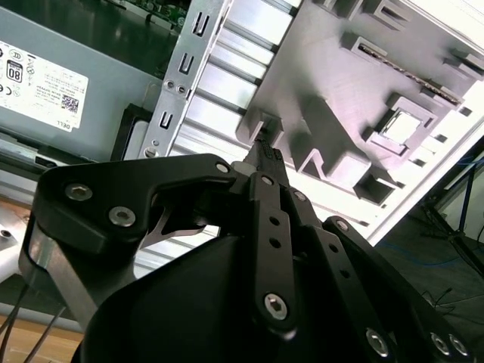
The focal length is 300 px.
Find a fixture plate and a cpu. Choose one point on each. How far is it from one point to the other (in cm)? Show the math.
Fixture plate: at (340, 76), depth ≈ 33.3 cm
Cpu: at (401, 125), depth ≈ 35.0 cm
Gap in the image plane ≈ 9.3 cm
Depth gap = 35.0 − 33.3 = 1.7 cm
Straight-line distance = √(gap in the image plane² + depth gap²) = √(9.3² + 1.7²) = 9.5 cm
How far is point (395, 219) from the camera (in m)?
0.457
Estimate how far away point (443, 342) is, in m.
0.078
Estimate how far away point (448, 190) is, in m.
1.310
